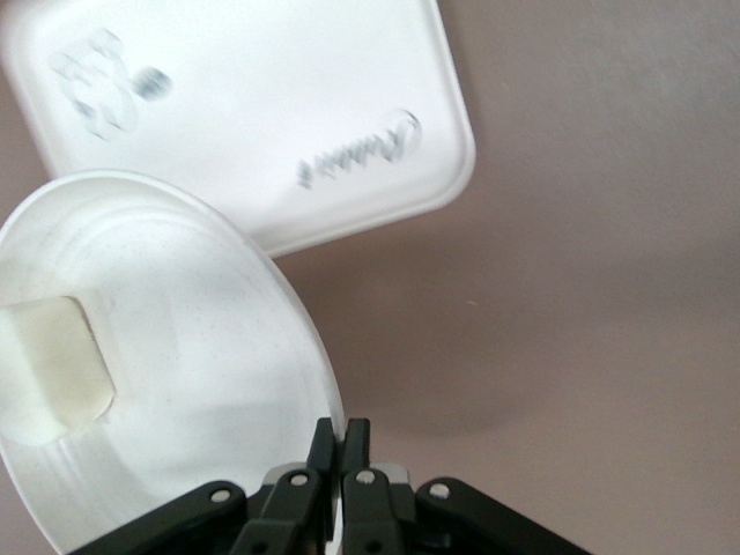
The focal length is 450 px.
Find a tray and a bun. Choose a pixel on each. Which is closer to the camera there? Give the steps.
Tray: at (289, 104), depth ≈ 28.8 cm
Bun: at (51, 370), depth ≈ 16.6 cm
Depths: 16.6 < 28.8
Closer to the camera: bun
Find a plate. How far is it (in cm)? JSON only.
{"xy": [208, 382], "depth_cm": 17.5}
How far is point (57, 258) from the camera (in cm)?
17.0
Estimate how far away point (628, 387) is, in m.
0.282
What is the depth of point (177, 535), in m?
0.095
